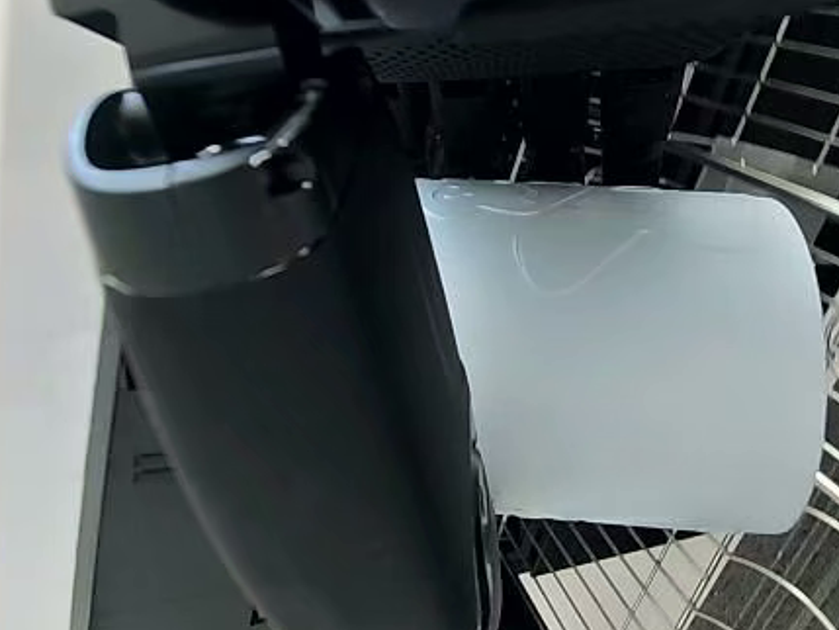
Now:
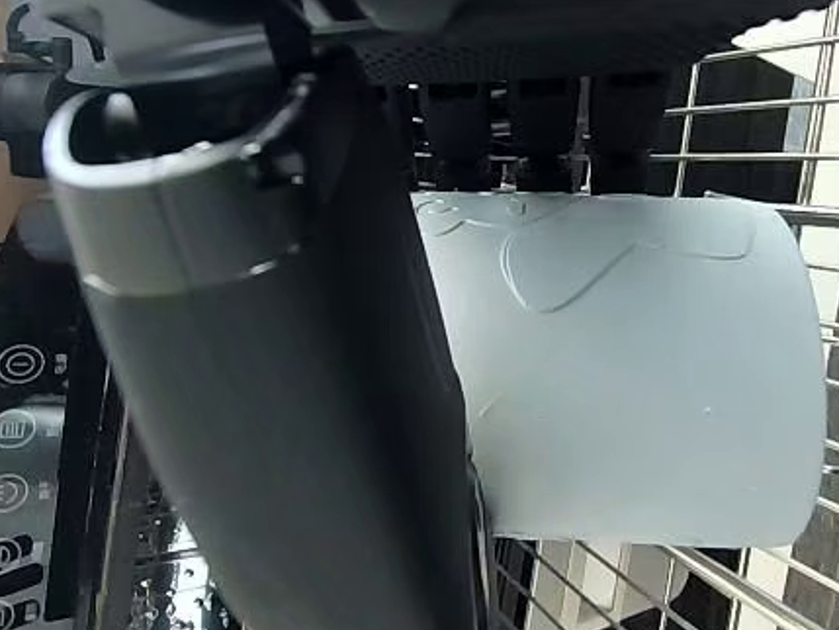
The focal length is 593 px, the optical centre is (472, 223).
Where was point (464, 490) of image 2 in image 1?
on the gripper
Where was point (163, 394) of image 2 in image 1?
on the gripper
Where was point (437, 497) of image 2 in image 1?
on the gripper
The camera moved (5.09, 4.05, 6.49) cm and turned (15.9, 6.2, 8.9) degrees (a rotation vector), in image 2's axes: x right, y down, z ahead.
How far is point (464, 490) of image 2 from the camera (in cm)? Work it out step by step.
In image 1: it moves with the camera, so can't triangulate
Depth by eye ≈ 9.0 cm
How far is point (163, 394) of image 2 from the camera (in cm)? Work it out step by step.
In image 1: it moves with the camera, so can't triangulate
Depth by eye ≈ 6.3 cm
